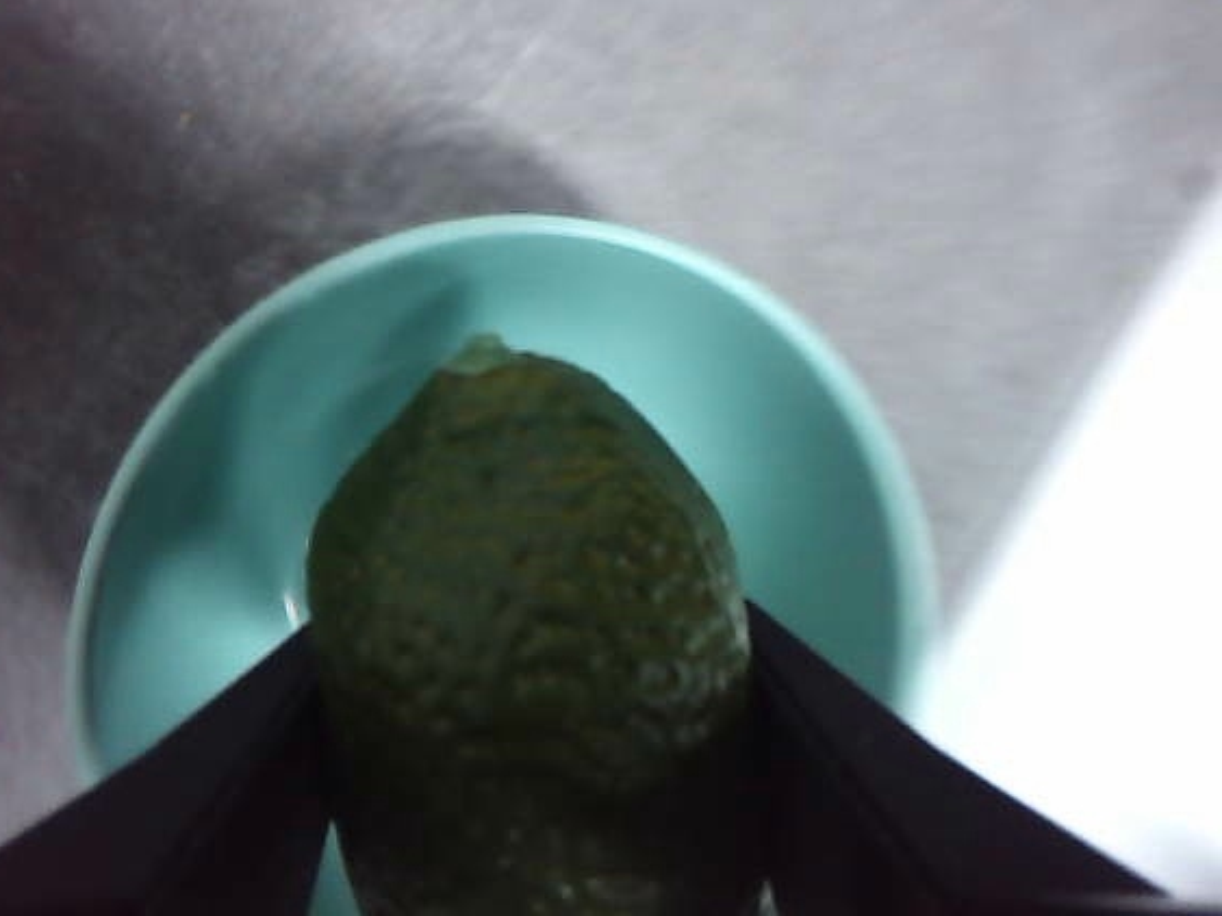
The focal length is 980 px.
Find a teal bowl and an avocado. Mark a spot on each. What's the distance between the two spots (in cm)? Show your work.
Teal bowl: at (192, 580), depth ≈ 15.1 cm
Avocado: at (530, 634), depth ≈ 8.8 cm
Difference in the image plane ≈ 5.3 cm
Depth difference = 15.1 - 8.8 = 6.3 cm
Straight-line distance = √(difference in the image plane² + depth difference²) = √(5.3² + 6.3²) = 8.2 cm
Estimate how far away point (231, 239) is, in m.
0.182
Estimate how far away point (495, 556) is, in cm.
9.6
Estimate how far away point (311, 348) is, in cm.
15.6
